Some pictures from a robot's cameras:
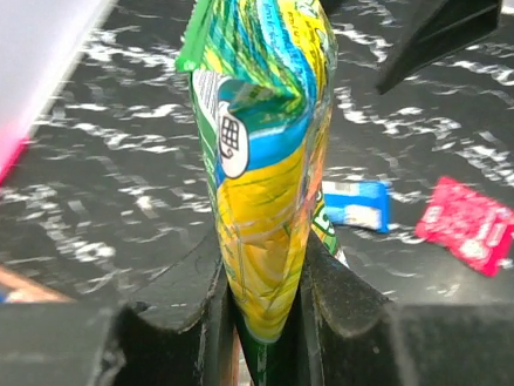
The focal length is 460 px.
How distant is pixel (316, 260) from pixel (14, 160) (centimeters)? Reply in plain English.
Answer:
Approximately 66.1cm.
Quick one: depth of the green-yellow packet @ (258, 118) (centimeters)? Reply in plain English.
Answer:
Estimated at 6.2cm.
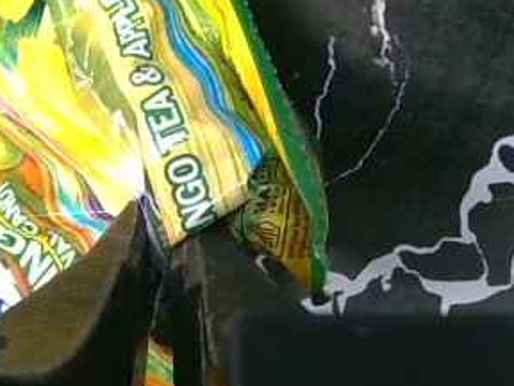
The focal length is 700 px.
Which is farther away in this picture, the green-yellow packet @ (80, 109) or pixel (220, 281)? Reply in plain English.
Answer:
It's the green-yellow packet @ (80, 109).
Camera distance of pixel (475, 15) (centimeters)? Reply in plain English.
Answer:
Roughly 15.3cm.
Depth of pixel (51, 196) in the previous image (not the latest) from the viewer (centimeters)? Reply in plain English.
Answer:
It's 62.9cm away.
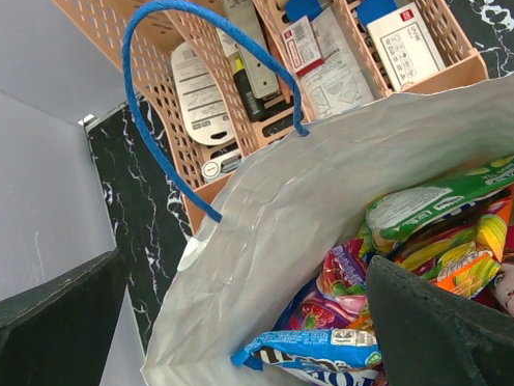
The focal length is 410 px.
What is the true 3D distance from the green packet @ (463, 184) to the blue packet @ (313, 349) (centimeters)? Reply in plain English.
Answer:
Roughly 16.6cm.
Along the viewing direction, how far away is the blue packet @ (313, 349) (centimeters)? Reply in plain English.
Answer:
It's roughly 30.1cm from the lens.
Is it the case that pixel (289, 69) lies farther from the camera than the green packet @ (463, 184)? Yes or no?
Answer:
Yes.
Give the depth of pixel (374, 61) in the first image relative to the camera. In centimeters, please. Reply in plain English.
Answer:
Estimated at 65.9cm.
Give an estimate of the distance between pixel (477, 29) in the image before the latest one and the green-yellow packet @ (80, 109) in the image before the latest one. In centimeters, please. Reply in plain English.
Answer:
Roughly 8.7cm in a straight line.
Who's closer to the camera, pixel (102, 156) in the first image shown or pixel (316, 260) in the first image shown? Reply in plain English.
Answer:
It looks like pixel (316, 260) in the first image shown is nearer.
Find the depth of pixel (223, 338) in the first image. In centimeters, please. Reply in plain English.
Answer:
Around 9.1cm.
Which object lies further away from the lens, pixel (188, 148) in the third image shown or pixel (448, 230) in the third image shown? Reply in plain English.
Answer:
Pixel (188, 148) in the third image shown is farther.
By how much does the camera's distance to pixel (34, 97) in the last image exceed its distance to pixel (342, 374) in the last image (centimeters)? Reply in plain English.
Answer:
Looks like 26.1cm.
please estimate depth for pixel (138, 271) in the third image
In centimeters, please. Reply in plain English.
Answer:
Depth: 56.7cm.
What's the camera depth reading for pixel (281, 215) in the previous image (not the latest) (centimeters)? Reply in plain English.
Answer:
Estimated at 13.6cm.
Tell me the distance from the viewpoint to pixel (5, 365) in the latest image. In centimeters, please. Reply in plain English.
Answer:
Estimated at 7.4cm.
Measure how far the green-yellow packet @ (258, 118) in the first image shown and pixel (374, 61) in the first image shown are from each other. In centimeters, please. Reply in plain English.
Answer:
Somewhere around 64.7cm.
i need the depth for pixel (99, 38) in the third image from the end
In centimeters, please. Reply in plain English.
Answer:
Its depth is about 72.8cm.
